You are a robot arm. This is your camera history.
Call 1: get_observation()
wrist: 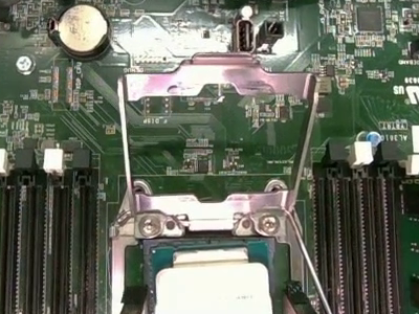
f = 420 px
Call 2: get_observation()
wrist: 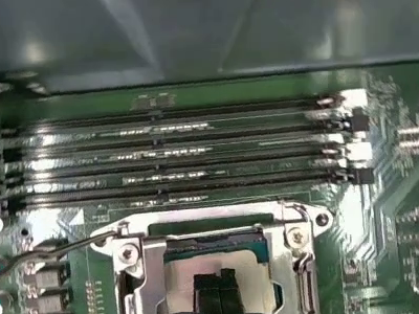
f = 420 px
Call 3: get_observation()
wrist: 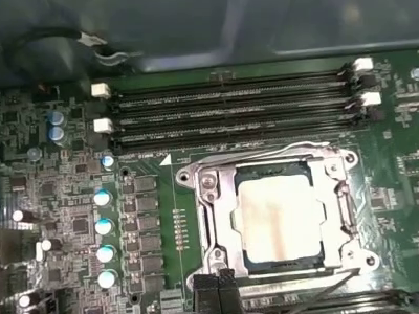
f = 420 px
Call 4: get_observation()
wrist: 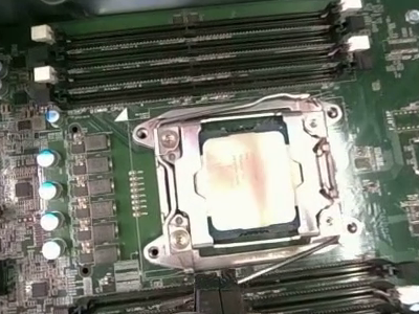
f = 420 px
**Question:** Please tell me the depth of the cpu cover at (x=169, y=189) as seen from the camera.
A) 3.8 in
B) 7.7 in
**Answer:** B

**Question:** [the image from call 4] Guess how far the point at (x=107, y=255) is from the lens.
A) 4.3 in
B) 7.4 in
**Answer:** B

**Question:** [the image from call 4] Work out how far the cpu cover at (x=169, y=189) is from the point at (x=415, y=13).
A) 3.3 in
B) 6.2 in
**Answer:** B

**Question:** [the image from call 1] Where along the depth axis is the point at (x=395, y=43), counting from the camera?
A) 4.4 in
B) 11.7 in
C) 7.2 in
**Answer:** C

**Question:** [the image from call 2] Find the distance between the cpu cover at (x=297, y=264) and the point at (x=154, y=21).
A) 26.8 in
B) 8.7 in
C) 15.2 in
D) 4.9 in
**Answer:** D

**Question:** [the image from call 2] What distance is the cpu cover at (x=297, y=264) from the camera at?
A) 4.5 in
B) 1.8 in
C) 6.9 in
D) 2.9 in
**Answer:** C

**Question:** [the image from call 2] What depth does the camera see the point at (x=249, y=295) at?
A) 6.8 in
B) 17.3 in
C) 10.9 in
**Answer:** A

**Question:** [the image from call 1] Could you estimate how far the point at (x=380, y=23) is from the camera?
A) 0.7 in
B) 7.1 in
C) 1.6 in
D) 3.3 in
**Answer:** B

